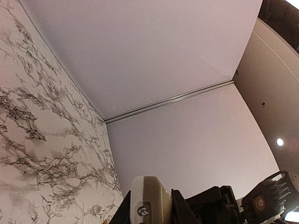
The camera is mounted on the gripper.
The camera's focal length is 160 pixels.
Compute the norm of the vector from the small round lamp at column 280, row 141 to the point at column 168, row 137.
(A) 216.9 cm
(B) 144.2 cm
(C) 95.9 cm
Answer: A
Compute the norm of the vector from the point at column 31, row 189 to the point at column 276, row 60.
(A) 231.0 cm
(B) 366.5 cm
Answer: A
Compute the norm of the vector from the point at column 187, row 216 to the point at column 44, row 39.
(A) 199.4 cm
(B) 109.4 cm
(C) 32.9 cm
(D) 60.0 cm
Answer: D
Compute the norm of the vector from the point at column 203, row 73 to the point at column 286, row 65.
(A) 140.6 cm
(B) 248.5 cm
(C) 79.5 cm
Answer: A
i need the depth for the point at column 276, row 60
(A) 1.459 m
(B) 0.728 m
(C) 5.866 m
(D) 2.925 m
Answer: A
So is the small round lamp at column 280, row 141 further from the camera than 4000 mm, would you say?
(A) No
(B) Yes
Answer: A
